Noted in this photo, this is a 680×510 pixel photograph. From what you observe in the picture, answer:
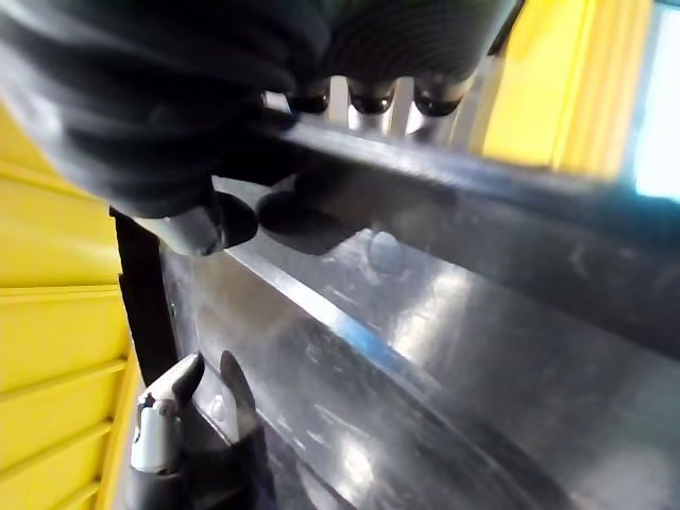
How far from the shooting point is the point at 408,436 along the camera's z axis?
0.116m

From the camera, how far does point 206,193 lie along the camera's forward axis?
9.7 centimetres

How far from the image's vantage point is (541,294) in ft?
0.271

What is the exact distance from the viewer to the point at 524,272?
8.4 centimetres

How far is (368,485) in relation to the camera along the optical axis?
0.439 ft

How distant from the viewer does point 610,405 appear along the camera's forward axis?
0.257 feet

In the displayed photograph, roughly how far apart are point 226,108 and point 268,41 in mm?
16

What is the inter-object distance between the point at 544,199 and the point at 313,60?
0.060 m

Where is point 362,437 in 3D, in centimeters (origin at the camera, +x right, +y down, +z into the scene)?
(1.5, 6.4, 13.1)

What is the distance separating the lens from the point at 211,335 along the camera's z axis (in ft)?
0.642

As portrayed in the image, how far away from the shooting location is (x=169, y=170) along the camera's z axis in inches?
3.01

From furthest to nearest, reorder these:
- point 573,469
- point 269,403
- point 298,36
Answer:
point 269,403 > point 573,469 > point 298,36

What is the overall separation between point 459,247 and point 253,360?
0.121 metres

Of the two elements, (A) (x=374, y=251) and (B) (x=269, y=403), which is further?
(B) (x=269, y=403)

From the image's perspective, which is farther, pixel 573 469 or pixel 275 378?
pixel 275 378

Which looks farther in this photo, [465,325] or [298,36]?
[465,325]

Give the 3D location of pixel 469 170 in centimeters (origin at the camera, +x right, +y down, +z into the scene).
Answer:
(3.7, -2.6, 8.5)

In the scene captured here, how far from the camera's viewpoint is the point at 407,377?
11.2 centimetres

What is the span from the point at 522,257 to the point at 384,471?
94mm

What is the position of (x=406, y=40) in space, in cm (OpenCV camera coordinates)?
(1.9, -5.3, 7.7)

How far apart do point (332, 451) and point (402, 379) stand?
5.6 centimetres

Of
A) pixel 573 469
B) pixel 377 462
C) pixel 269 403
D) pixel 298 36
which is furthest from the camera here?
pixel 269 403

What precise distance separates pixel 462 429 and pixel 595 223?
0.068 m
